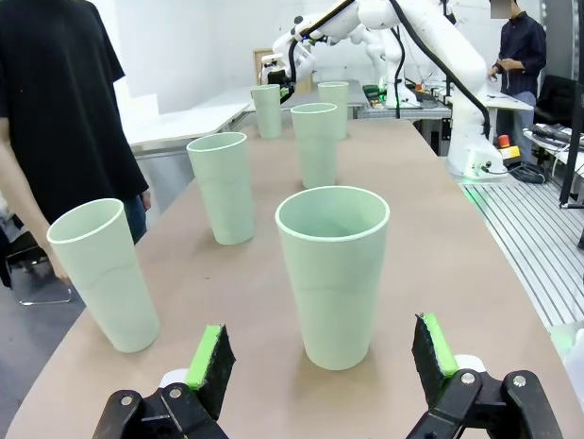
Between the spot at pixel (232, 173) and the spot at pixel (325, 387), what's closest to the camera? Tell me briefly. It's the spot at pixel (325, 387).
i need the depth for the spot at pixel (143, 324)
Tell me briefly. Estimated at 13.6 inches.
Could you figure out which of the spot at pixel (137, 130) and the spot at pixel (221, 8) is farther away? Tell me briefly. Looks like the spot at pixel (221, 8).
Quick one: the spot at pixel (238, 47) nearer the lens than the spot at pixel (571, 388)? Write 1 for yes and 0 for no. 0
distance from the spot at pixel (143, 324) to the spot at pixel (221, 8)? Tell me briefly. About 150.0 inches apart.
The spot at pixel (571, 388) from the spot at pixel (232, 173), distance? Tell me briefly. Best guess: 19.5 inches.
